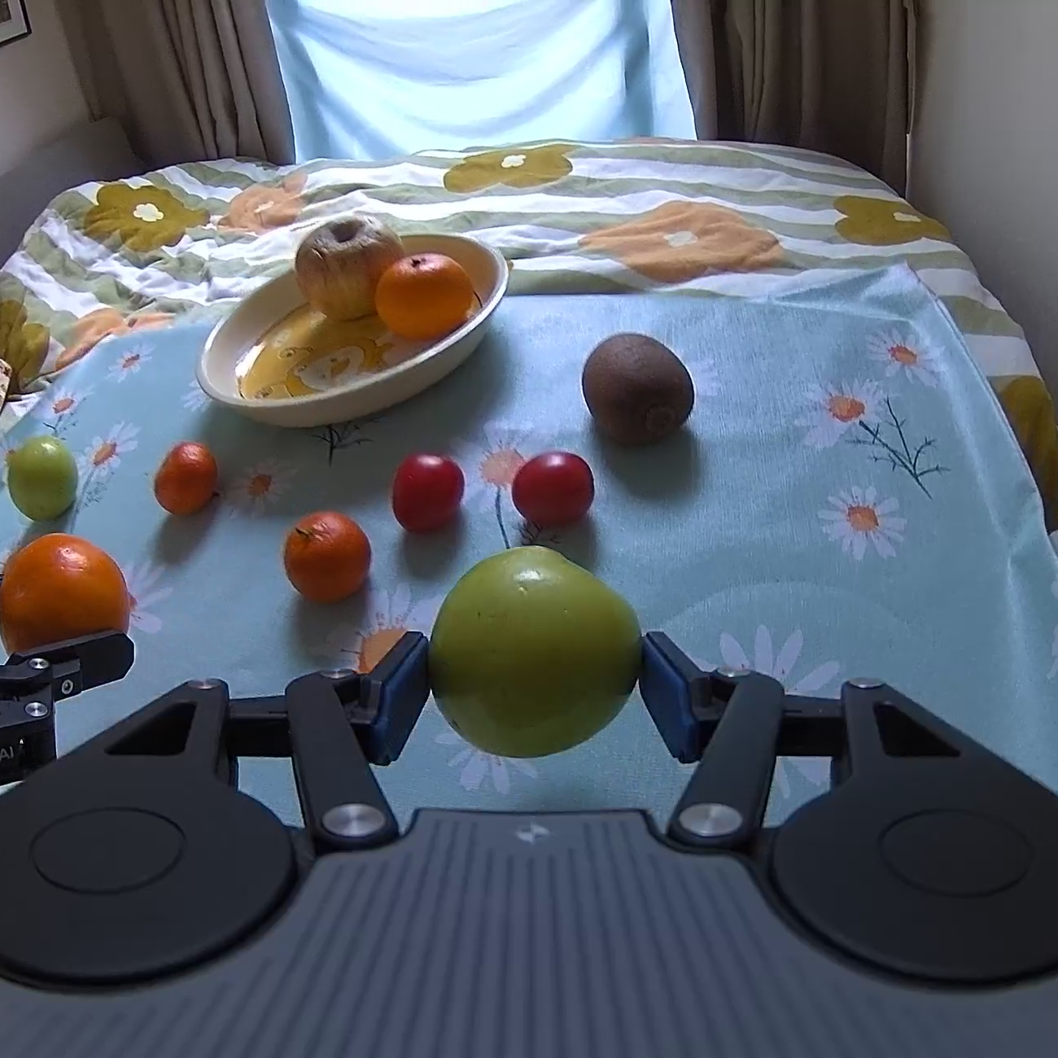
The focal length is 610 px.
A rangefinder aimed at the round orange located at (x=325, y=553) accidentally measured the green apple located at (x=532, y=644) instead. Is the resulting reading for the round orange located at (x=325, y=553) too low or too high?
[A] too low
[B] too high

[A]

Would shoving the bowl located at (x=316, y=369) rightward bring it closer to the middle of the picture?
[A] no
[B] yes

[B]

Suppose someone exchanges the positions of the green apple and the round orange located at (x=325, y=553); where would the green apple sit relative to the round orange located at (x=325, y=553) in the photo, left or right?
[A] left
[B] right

[A]

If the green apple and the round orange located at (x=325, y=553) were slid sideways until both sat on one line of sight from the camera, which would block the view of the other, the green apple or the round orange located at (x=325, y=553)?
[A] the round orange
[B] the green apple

[B]

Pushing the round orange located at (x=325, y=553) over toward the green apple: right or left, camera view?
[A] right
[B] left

[A]

